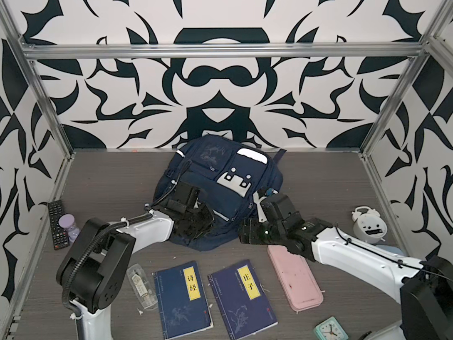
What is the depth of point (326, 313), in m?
0.86
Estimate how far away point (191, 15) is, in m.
0.89
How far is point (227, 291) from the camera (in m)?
0.88
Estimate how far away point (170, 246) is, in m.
0.97
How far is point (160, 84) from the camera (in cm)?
107.1
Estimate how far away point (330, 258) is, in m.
0.59
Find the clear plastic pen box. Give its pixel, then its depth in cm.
(146, 295), 86.6 cm
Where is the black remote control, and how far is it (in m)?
(55, 208), 1.040 m
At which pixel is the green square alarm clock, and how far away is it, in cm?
(330, 331), 80.4 cm
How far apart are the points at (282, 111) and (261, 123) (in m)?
0.09
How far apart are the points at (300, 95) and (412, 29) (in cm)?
35.9
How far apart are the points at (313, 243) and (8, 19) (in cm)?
97.2
